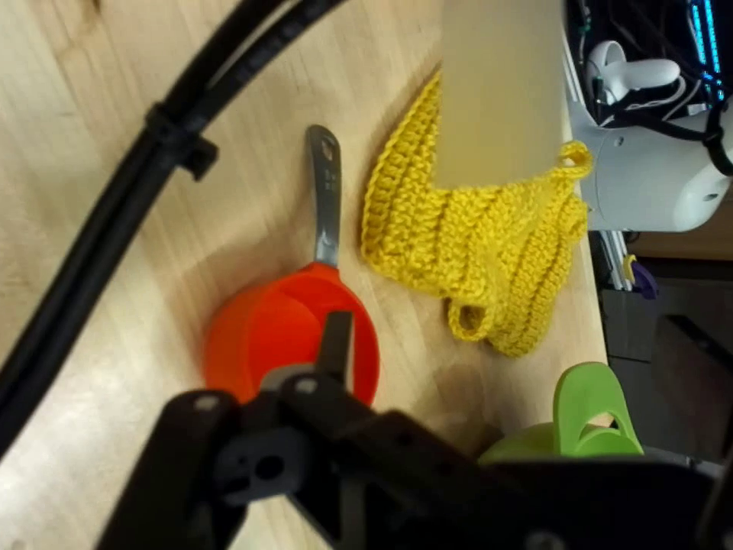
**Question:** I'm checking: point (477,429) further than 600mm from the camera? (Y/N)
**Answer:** N

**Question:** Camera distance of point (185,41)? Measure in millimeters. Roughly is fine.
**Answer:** 236

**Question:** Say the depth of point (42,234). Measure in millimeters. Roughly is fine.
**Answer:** 207

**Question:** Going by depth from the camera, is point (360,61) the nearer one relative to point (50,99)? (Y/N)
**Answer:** N

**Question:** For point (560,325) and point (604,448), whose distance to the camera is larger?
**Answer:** point (560,325)

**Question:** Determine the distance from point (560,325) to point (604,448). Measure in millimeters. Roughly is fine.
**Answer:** 136

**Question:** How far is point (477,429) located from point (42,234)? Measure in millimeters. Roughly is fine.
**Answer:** 290

